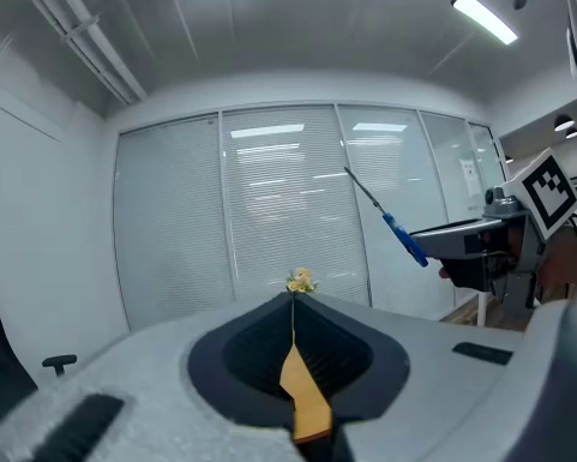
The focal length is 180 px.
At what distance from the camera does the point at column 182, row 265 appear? 1.36 meters, roughly.
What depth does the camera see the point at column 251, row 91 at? Its depth is about 1.41 meters.
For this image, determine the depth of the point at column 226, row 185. I'd say 1.39 meters.
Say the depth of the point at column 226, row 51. 1.36 meters.
